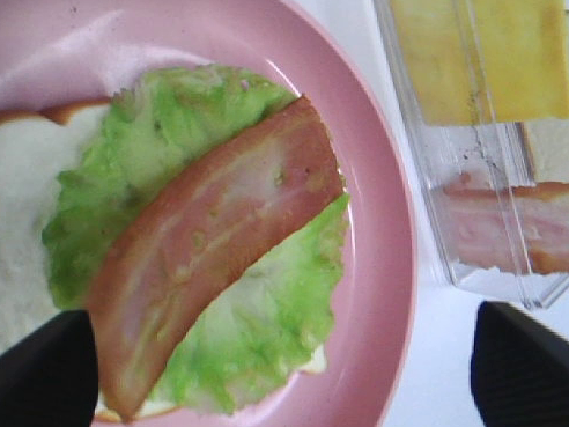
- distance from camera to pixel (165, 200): 6.8 inches.
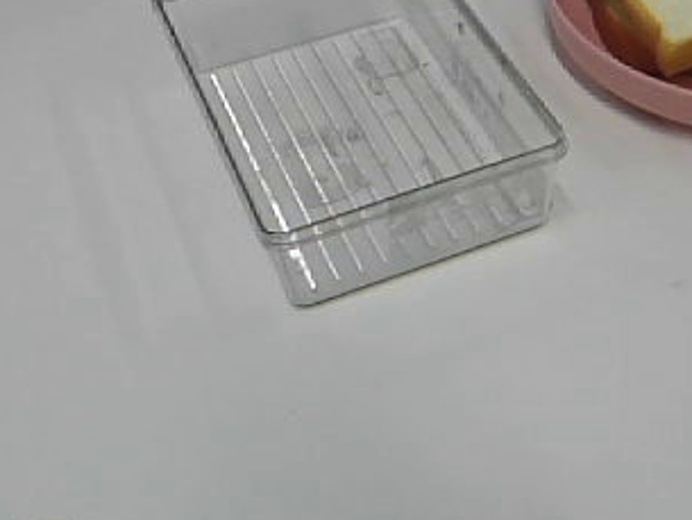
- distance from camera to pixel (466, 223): 18.6 inches.
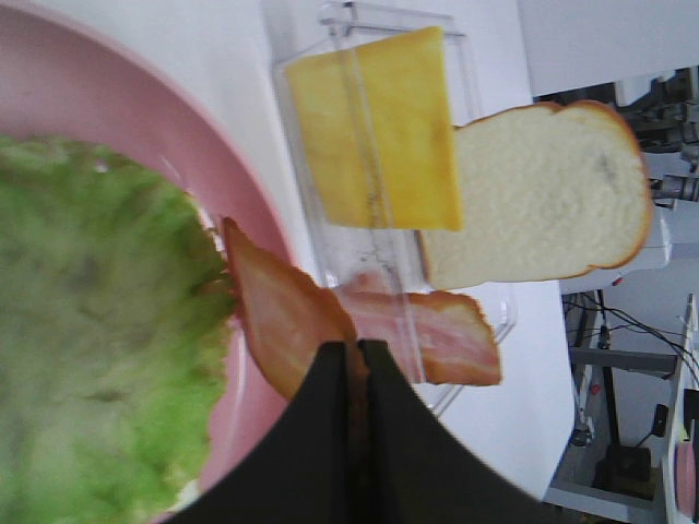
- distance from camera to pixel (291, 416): 3.4 inches.
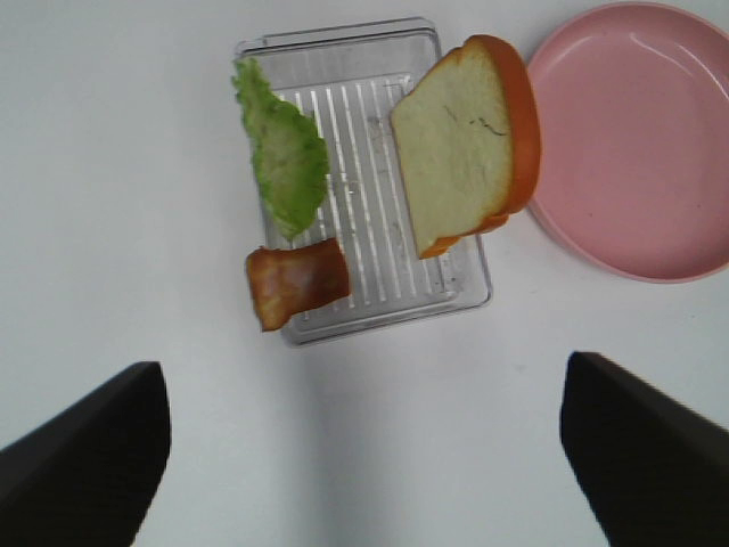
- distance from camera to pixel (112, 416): 3.8 inches.
